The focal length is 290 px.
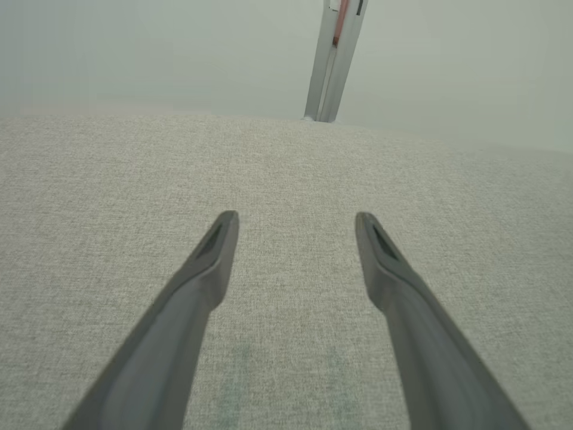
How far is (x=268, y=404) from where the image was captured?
0.461ft

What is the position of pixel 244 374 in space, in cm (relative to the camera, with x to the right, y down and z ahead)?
(-2.1, 8.0, 14.7)

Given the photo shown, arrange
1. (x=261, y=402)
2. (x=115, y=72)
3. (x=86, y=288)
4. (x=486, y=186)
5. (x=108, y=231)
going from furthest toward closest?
(x=115, y=72) > (x=486, y=186) > (x=108, y=231) > (x=86, y=288) > (x=261, y=402)

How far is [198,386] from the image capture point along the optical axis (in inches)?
5.55

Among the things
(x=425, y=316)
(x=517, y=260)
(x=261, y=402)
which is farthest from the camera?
(x=517, y=260)

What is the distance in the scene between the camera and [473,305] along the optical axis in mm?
193

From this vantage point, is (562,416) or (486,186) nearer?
(562,416)

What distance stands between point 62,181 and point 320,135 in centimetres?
26.3

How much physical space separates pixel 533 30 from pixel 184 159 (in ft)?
2.619

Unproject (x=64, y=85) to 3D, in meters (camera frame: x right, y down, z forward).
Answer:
(-0.479, -0.281, 0.606)

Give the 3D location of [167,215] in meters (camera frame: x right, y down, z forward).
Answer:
(-0.087, 0.000, 0.213)

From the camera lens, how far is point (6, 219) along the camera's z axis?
193mm

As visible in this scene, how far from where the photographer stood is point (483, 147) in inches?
16.08

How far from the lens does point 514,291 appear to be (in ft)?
0.678

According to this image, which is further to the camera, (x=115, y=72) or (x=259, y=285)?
(x=115, y=72)

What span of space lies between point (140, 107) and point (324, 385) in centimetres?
35.4

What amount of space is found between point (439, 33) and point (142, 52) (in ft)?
2.034

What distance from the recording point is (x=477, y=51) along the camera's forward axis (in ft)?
2.026

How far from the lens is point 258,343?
15.9 centimetres

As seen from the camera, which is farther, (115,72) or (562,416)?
(115,72)

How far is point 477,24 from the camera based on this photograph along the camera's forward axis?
0.581 meters

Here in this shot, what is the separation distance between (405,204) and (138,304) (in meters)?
0.221

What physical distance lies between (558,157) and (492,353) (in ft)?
1.409
